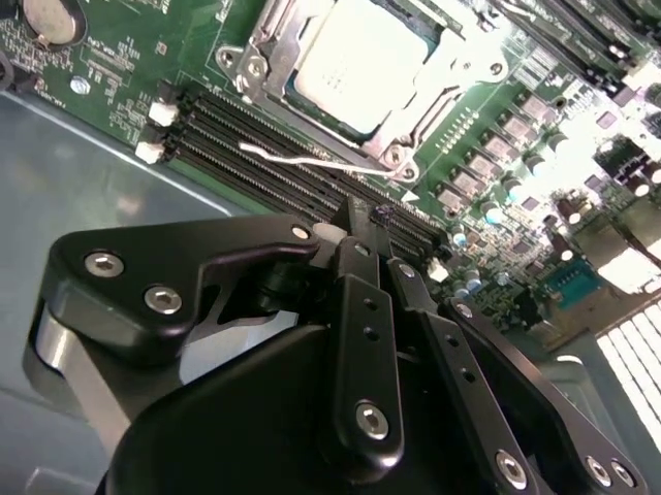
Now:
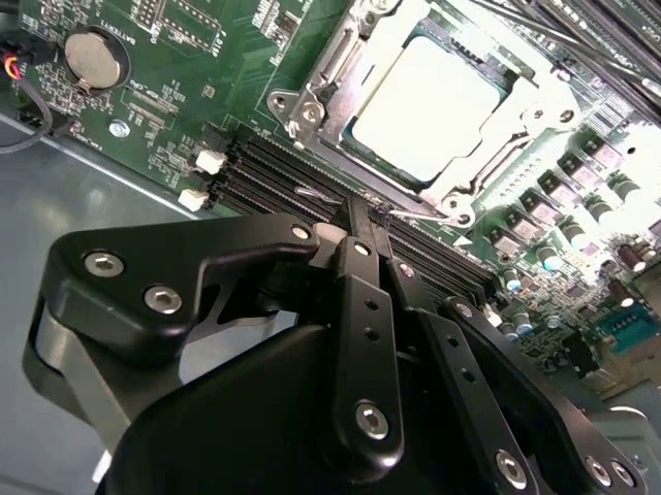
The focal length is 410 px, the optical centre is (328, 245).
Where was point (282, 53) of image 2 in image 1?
[226, 9]
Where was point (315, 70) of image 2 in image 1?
[256, 25]
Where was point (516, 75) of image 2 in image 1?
[443, 28]
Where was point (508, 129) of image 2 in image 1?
[440, 81]
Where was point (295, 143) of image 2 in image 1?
[244, 98]
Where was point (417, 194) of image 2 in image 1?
[360, 147]
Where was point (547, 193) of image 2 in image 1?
[483, 145]
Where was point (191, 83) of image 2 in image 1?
[144, 39]
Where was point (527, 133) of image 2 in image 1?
[458, 86]
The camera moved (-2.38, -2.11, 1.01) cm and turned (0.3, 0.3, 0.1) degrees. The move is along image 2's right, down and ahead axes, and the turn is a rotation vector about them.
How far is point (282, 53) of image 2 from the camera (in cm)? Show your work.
Same point in image 1: (226, 9)
Lens distortion: small
Corrected for the turn = (226, 9) rotated by (-0.3, -0.3, -0.1) degrees = (224, 12)
Disparity in x = 224 - 282 = -58 px
Pixels from centre = 224 - 328 = -104 px
Depth = (focal length × move right - pixels from centre × move ahead) / disparity = (410 × (-2.38) - (-104) × 1.01) / (-58) = (-975.8 - (-105.04)) / (-58) = -870.76 / (-58) = 15.0 cm
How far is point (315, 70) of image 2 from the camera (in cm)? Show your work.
Same point in image 1: (256, 25)
Lens distortion: small
Corrected for the turn = (256, 25) rotated by (-0.3, -0.3, -0.1) degrees = (254, 28)
Disparity in x = 254 - 315 = -61 px
Pixels from centre = 254 - 328 = -74 px
Depth = (focal length × move right - pixels from centre × move ahead) / disparity = (410 × (-2.38) - (-74) × 1.01) / (-61) = (-975.8 - (-74.74)) / (-61) = -901.06 / (-61) = 14.8 cm
